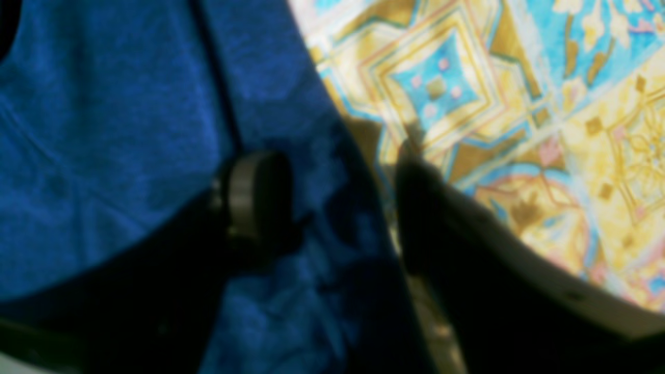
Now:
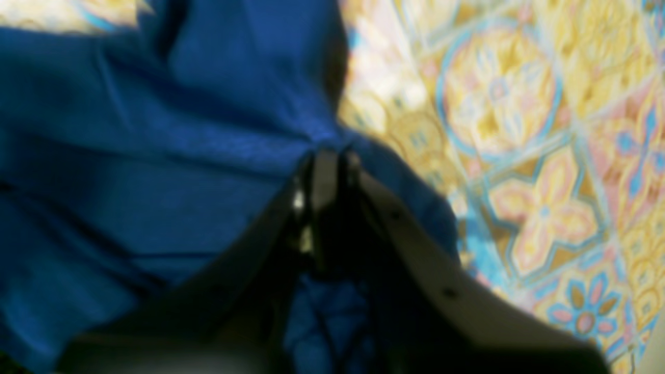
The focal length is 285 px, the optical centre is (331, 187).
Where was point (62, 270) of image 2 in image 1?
out of view
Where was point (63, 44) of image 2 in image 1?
out of view
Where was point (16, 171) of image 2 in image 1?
out of view
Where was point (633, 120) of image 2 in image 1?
out of view
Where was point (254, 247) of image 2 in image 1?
on the gripper
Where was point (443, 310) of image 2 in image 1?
on the gripper
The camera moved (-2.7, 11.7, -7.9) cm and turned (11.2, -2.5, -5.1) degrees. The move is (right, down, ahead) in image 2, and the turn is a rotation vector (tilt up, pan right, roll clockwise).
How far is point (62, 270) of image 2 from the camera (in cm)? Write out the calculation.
Same point in image 1: out of view, so can't triangulate
Depth by eye ~ 15.7 cm
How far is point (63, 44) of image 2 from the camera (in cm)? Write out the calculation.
Same point in image 1: out of view, so can't triangulate
Depth by eye ~ 14.5 cm
